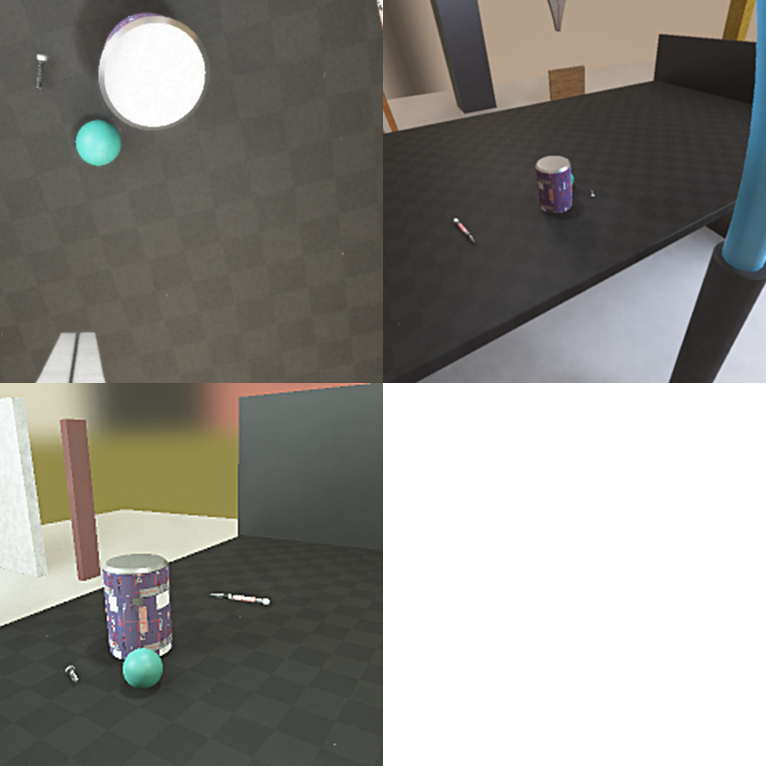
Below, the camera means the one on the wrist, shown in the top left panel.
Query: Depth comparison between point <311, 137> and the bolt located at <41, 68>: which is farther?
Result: Point <311, 137>
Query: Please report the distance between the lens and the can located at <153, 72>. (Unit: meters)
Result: 0.312 meters
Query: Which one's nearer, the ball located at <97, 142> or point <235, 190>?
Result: The ball located at <97, 142>
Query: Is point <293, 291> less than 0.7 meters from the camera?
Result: Yes
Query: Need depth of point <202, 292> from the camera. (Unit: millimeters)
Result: 512 millimeters
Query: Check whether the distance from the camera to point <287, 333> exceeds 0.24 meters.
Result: Yes
